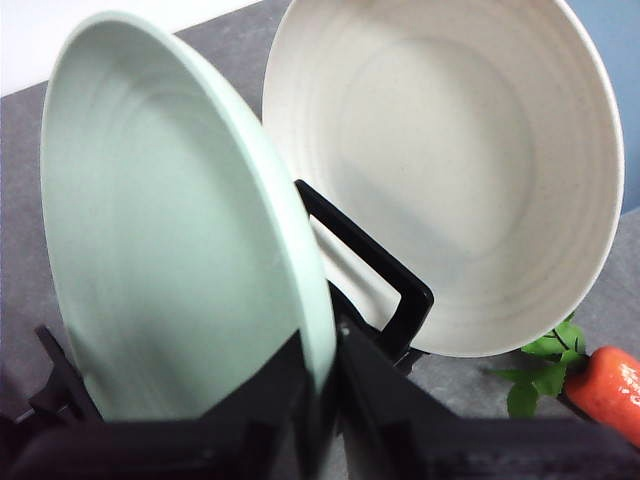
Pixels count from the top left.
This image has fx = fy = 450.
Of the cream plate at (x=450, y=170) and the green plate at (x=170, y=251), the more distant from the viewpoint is the cream plate.
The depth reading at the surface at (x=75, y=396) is 21.1 centimeters.
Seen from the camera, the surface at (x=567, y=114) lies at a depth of 17.0 centimeters.
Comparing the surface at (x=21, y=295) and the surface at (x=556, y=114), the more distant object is the surface at (x=21, y=295).
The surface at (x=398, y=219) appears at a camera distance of 26.1 centimeters.
